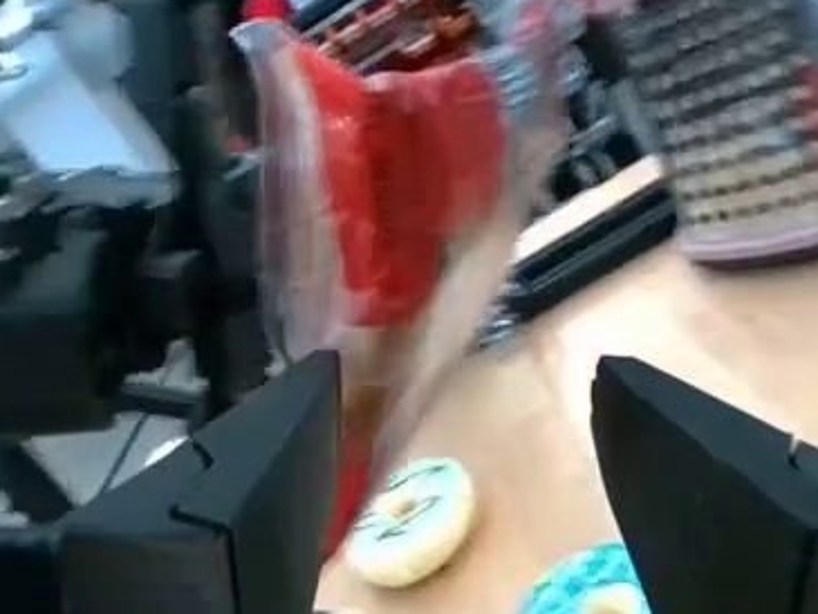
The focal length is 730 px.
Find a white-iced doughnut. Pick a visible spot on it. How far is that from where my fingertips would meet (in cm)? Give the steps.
Where the fingertips would meet: pixel (462, 378), depth ≈ 10.9 cm
White-iced doughnut: pixel (413, 527), depth ≈ 39.8 cm
Ahead = object depth − fingertip depth = 39.8 − 10.9 = 28.9 cm
Right of the fingertips ≈ 0.2 cm
Down from the fingertips ≈ 13.2 cm
Total distance = √(ahead² + right² + down²) = √(28.9² + 0.2² + 13.2²) = 31.8 cm
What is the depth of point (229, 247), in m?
0.230
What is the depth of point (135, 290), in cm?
23.0
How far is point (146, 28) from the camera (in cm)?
19.9
